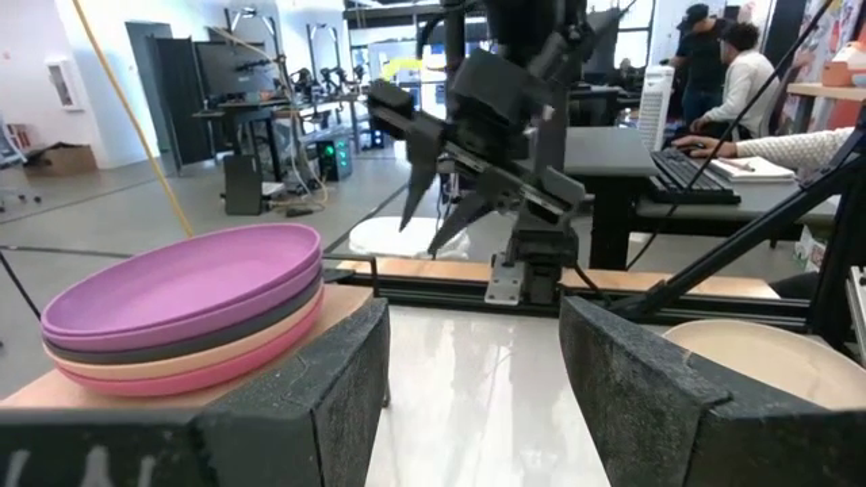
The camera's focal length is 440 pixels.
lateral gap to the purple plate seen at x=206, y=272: left: 22.1 cm
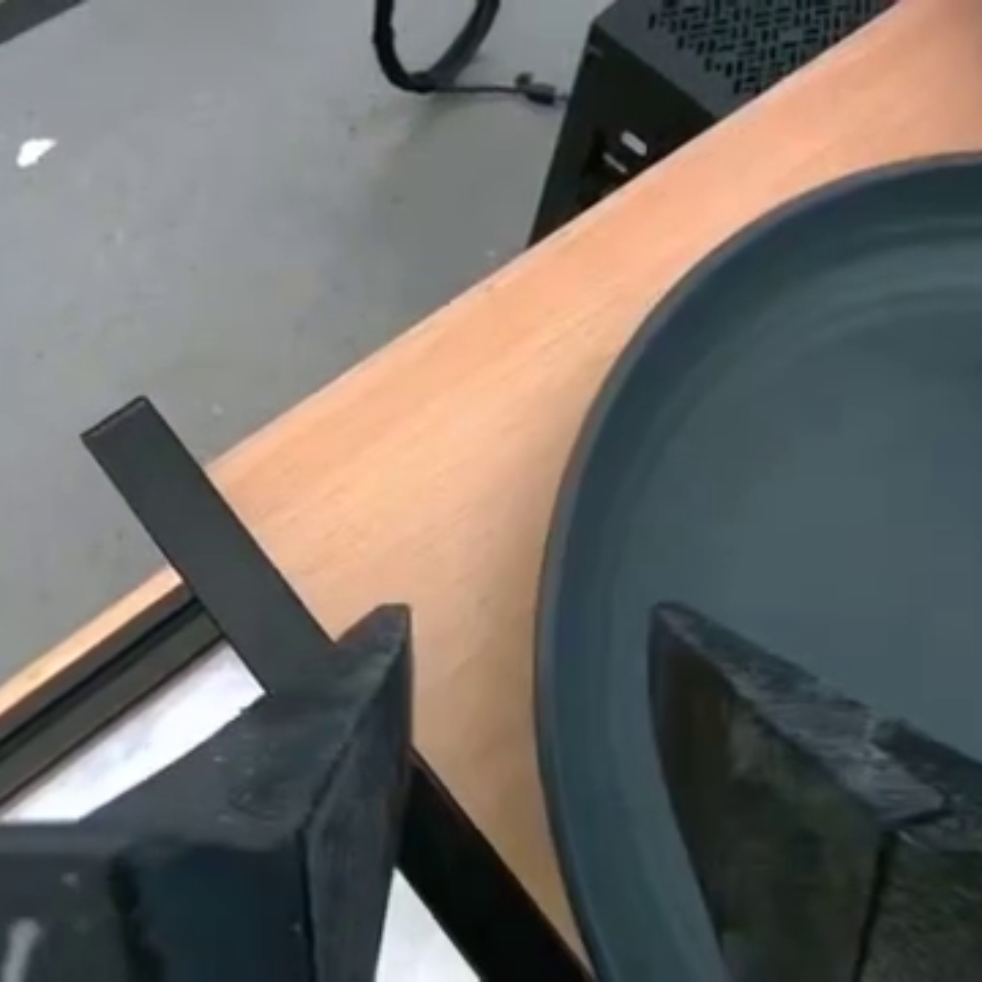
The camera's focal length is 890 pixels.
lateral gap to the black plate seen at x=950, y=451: right: 8.8 cm
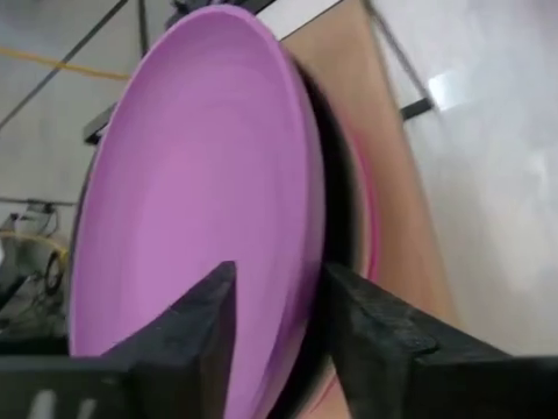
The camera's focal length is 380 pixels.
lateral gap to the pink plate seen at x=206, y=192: left: 3.1 cm
